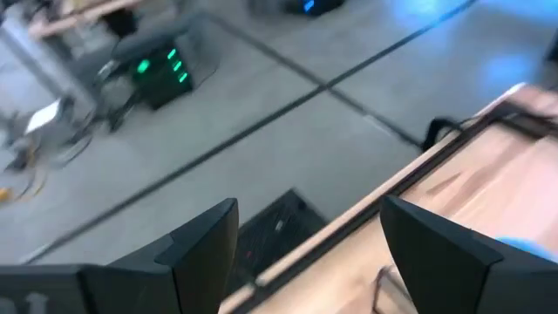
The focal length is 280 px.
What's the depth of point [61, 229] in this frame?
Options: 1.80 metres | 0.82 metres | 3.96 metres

1.80 metres

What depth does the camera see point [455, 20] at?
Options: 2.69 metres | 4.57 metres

2.69 metres

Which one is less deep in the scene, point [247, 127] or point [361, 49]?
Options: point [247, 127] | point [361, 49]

point [247, 127]

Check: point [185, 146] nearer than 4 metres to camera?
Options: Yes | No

Yes

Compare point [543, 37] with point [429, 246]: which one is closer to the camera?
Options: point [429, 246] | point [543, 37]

point [429, 246]

